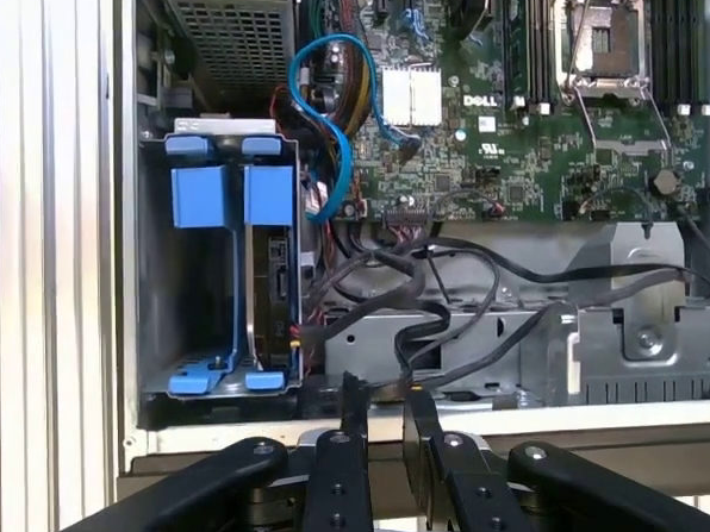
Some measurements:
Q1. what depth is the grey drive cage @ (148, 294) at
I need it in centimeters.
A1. 21.7 centimeters

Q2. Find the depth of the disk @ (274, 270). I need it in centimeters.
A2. 21.3 centimeters

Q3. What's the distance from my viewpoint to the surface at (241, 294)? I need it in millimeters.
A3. 238 millimeters

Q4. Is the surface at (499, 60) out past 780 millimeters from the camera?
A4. No

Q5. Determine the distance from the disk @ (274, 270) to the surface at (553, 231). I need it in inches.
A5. 10.1 inches

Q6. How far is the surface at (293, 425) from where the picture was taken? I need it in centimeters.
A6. 19.6 centimeters

